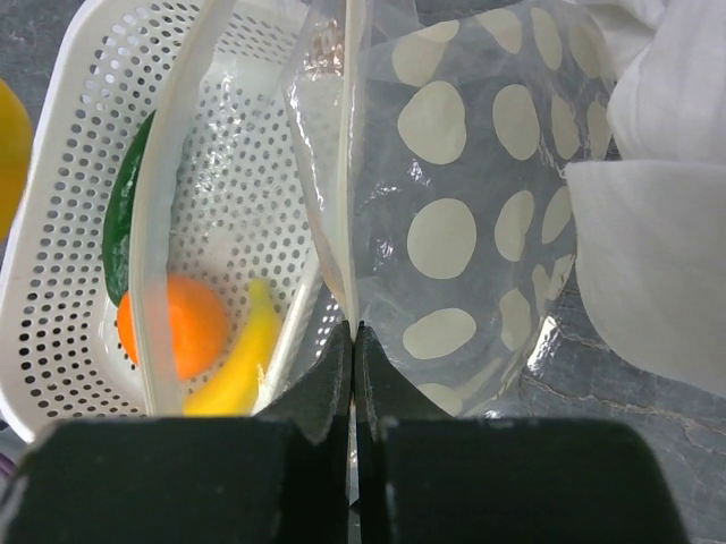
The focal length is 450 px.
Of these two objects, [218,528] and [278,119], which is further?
[278,119]

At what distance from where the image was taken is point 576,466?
1.25 inches

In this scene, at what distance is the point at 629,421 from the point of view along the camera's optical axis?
0.291m

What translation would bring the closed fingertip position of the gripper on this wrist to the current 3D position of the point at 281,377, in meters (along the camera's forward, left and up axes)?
(0.124, 0.047, -0.044)

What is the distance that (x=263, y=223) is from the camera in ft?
1.186

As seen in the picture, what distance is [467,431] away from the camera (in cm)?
3.3

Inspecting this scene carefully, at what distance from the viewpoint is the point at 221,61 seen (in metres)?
0.362

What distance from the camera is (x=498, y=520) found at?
0.029 m

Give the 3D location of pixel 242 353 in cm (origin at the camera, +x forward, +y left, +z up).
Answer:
(32.0, 8.6, -5.8)

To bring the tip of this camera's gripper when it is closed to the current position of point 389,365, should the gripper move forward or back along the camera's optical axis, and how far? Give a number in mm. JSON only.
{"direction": "back", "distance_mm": 44}

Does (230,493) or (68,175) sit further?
(68,175)

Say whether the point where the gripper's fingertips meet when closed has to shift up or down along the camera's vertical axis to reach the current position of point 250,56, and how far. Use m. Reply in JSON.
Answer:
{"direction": "up", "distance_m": 0.190}

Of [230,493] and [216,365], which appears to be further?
[216,365]

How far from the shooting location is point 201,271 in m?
0.380

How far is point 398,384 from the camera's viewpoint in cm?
9.3

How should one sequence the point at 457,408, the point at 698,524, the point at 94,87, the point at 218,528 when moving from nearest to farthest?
1. the point at 218,528
2. the point at 457,408
3. the point at 698,524
4. the point at 94,87

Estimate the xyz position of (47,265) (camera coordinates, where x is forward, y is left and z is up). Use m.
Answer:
(0.355, 0.254, 0.006)

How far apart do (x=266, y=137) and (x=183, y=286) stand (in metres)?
0.135

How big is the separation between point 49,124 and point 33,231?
83mm

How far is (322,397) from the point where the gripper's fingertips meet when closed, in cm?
6.3

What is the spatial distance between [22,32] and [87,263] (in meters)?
0.262

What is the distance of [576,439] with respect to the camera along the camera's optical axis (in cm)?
3.3

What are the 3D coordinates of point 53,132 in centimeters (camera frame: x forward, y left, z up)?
(32.4, 22.7, 10.4)

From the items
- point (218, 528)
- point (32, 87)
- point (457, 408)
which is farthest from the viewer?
point (32, 87)

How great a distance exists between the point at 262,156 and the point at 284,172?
0.079 feet

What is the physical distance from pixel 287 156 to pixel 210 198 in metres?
0.078

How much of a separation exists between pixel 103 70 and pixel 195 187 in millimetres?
107
